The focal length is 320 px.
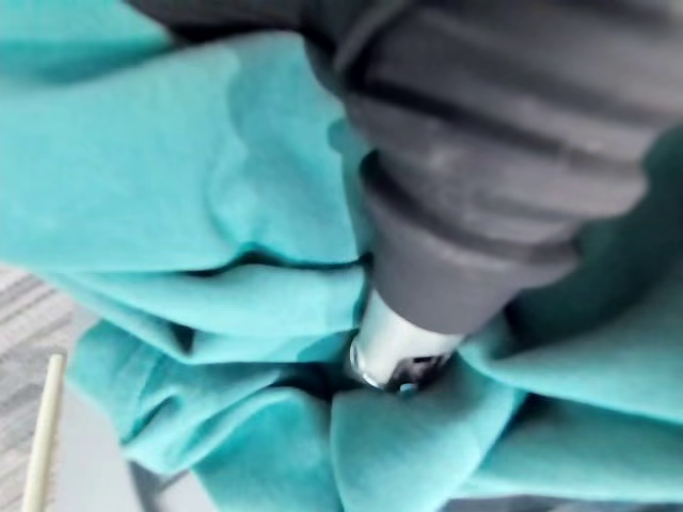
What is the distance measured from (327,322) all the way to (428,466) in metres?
0.040

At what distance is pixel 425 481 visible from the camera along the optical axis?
74mm

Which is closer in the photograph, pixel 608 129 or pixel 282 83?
pixel 608 129

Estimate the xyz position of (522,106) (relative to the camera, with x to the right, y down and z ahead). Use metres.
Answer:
(0.027, -0.024, 0.049)

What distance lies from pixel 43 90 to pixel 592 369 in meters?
0.141

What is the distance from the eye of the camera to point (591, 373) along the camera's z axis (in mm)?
73

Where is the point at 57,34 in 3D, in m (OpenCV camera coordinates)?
(-0.070, -0.055, 0.076)

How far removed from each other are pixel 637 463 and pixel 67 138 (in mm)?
151

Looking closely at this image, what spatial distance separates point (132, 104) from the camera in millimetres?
74

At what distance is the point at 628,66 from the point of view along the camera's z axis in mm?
44

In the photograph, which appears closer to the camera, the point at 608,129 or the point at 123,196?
the point at 608,129

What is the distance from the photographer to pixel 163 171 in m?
0.078

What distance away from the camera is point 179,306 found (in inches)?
2.93

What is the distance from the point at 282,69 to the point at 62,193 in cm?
6.0

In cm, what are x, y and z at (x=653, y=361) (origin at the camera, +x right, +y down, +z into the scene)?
(6.9, 2.2, 7.2)

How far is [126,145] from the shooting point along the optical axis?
0.252ft

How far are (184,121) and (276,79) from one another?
2.4 cm

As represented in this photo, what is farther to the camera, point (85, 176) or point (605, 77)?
point (85, 176)

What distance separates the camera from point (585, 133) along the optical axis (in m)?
0.051

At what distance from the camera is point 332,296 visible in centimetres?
7.5
